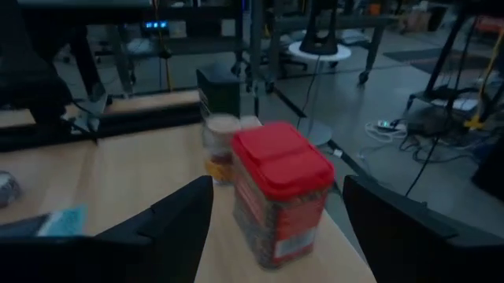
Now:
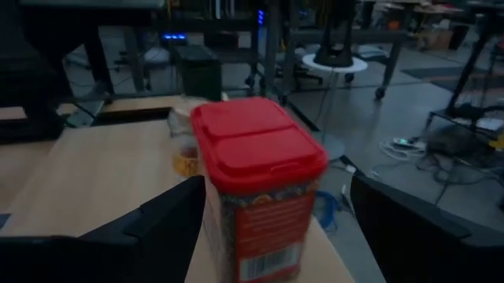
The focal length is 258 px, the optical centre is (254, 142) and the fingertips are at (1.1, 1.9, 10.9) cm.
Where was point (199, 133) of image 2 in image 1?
[242, 155]
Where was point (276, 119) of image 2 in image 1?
[295, 141]
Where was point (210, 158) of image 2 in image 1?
[258, 176]
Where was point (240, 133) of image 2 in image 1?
[273, 155]
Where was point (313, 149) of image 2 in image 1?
[326, 165]
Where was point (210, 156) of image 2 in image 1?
[258, 175]
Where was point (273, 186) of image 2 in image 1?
[302, 194]
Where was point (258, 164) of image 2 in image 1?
[292, 180]
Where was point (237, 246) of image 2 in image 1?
[276, 233]
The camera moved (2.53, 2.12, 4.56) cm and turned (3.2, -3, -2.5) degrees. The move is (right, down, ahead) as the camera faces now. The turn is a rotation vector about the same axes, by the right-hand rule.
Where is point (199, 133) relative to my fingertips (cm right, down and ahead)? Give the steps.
In image 1: (242, 155)
Lens distortion: small
With the camera's turn undone = (242, 155) rotated by (-3.2, 3, 2.5) degrees = (255, 169)
Disparity in x = 255 - 199 = 56 px
Pixels from centre = 255 - 254 = 1 px
Depth = (focal length · move right - pixels from centre · move ahead) / disparity = (258 · 2.53 - 1 · 4.56) / 56 = (652.74 - 4.56) / 56 = 648.18 / 56 = 11.6 cm
Right of the camera = (x - centre x) · depth / focal length = (199 - 254) · 11.6 / 258 = -2.5 cm
Down from the camera = (y - centre y) · depth / focal length = (133 - 142) · 11.6 / 258 = -0.4 cm
From the fingertips = (right, down, depth) - fingertips = (-2.5, -0.4, 11.6) - (1.1, 1.9, 10.9) = (-3.6, -2.3, 0.7) cm
Between the fingers? no
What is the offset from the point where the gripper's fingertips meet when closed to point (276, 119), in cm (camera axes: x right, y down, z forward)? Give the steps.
In image 1: (295, 141)
Lens distortion: small
With the camera's turn undone = (295, 141) rotated by (-3.2, 3, 2.5) degrees = (309, 158)
Disparity in y = 158 - 119 = 39 px
Pixels from centre = 158 - 142 = 16 px
Depth = (focal length · move down - pixels from centre · move ahead) / disparity = (258 · 2.12 - 16 · 4.56) / 39 = (546.96 - 72.96) / 39 = 474 / 39 = 12.2 cm
Right of the camera = (x - centre x) · depth / focal length = (276 - 254) · 12.2 / 258 = 1.0 cm
Down from the camera = (y - centre y) · depth / focal length = (119 - 142) · 12.2 / 258 = -1.1 cm
From the fingertips = (right, down, depth) - fingertips = (1.0, -1.1, 12.2) - (1.1, 1.9, 10.9) = (-0.1, -3.0, 1.3) cm
Between the fingers? no
